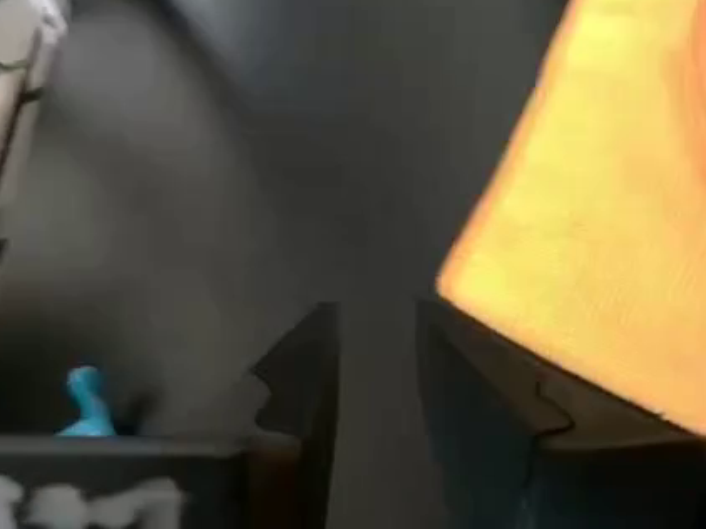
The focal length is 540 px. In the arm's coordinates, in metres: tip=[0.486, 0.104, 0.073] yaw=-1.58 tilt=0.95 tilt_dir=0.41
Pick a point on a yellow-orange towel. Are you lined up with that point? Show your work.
Yellow-orange towel: at (671, 193)
Going straight down, the gripper lands at: (475, 386)
Error right in the picture ≈ 0.065 m
Error up in the picture ≈ 0.050 m
Picture right, in the arm's axes = (cos(yaw), sin(yaw)) = (cos(-1.58), sin(-1.58)) = (-0.009, -1.000)
Picture up, in the arm's axes = (-sin(yaw), cos(yaw)) = (1.000, -0.009)
Move = error right × picture right + error up × picture up = 0.065 × (-0.009, -1.000) + 0.050 × (1.000, -0.009) = (0.049, -0.065) m
Goal = tip + move = (0.486, 0.104) + (0.049, -0.065) = (0.535, 0.039) m
Distance to move = √(0.049² + (-0.065)²) = 0.081 m
Lined up (within 0.02 m)? 0.081 ≥ 0.02, so no
